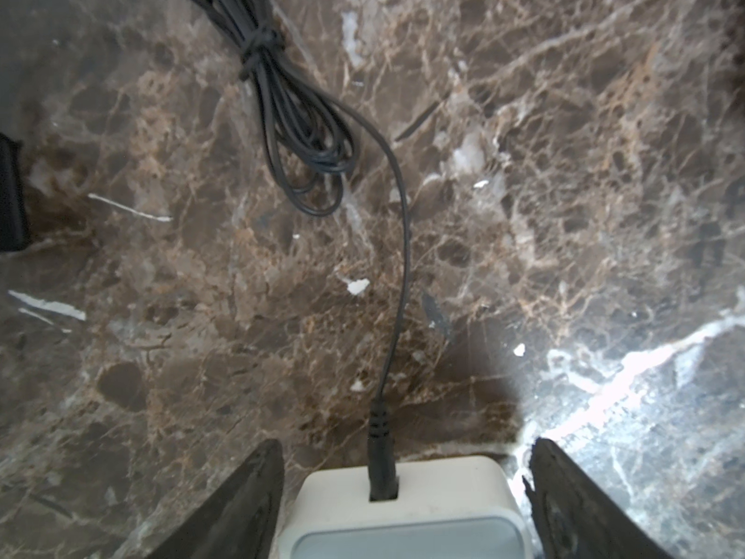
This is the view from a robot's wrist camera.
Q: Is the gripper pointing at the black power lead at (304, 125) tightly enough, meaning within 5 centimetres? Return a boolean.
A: false
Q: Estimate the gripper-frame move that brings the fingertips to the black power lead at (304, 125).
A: left by 3.0 centimetres, up by 8.4 centimetres, forward by 4.4 centimetres
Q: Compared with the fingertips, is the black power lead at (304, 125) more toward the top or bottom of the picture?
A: top
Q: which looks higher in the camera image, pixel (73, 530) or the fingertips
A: the fingertips
